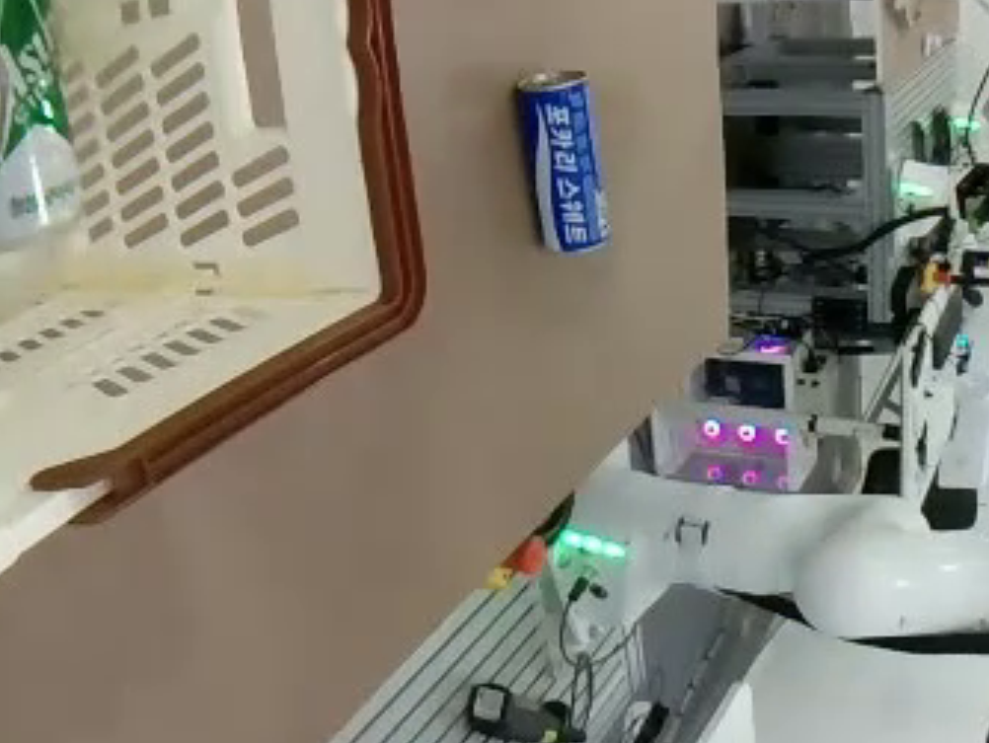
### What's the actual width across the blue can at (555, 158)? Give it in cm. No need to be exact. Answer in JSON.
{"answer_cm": 6}

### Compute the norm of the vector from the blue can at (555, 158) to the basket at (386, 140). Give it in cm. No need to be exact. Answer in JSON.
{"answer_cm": 44}

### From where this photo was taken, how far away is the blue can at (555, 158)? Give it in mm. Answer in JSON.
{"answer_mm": 757}

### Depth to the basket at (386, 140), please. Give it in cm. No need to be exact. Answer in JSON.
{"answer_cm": 34}

